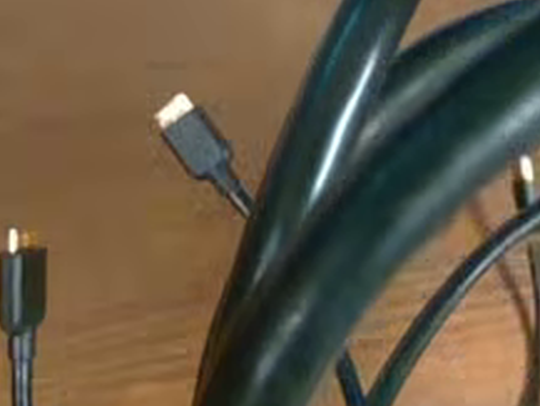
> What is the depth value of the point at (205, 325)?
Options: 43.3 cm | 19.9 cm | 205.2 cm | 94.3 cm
43.3 cm
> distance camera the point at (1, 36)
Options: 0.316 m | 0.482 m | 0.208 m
0.482 m
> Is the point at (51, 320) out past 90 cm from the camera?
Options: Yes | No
No
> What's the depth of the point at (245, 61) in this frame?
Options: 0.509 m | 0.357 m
0.509 m
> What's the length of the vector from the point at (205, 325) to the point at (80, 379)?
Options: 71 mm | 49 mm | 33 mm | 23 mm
71 mm
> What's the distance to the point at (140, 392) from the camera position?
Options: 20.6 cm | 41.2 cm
41.2 cm
